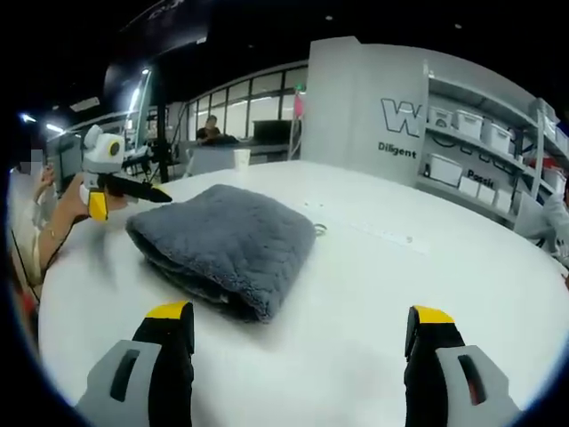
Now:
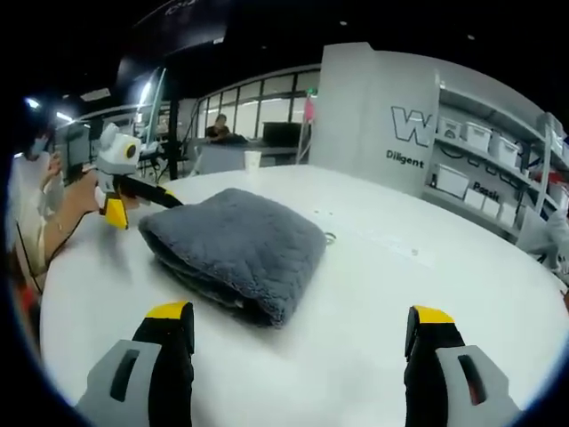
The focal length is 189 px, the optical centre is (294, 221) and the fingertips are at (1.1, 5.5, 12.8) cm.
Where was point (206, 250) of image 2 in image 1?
[187, 244]
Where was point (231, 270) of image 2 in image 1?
[211, 263]
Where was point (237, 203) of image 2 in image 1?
[222, 198]
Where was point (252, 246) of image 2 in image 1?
[234, 239]
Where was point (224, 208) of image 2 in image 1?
[210, 204]
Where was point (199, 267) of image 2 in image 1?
[181, 262]
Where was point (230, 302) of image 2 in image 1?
[216, 298]
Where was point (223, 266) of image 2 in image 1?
[203, 259]
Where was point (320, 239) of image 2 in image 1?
[309, 230]
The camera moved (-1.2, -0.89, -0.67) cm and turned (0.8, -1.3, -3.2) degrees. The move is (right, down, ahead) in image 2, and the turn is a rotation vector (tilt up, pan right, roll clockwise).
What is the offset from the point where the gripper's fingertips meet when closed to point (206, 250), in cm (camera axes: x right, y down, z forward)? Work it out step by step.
In image 1: (187, 244)
Lens distortion: too large to triangulate
Estimated depth ≈ 15.6 cm
Right of the camera ≈ -8.0 cm
Down from the camera ≈ 2.6 cm
Offset = (right, down, depth) − fingertips = (-8.0, 2.6, 15.6) − (1.1, 5.5, 12.8) = (-9.1, -2.9, 2.8) cm
Would the fingertips close on that exact spot? no
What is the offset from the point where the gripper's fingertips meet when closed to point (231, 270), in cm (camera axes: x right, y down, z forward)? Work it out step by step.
In image 1: (211, 263)
Lens distortion: too large to triangulate
Estimated depth ≈ 14.4 cm
Right of the camera ≈ -5.1 cm
Down from the camera ≈ 4.0 cm
Offset = (right, down, depth) − fingertips = (-5.1, 4.0, 14.4) − (1.1, 5.5, 12.8) = (-6.2, -1.5, 1.6) cm
Would the fingertips close on that exact spot? no
